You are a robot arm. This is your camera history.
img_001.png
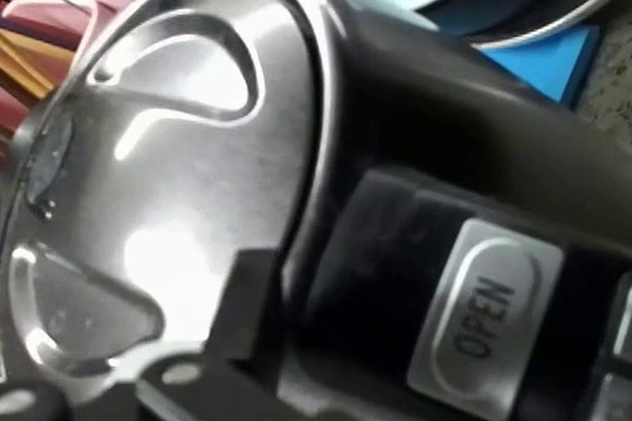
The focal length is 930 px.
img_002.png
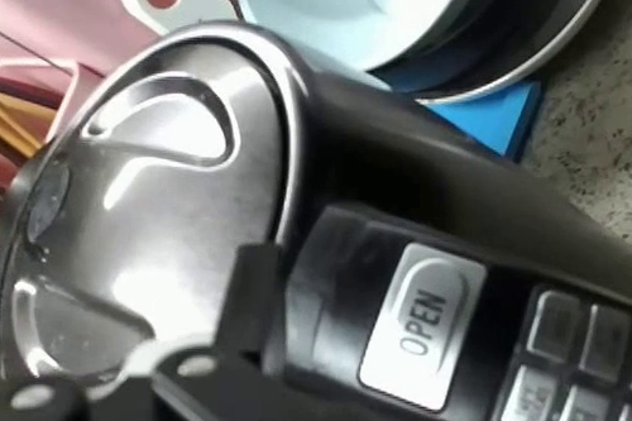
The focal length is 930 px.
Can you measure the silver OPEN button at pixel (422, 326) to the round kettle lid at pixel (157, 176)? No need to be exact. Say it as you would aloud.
three inches
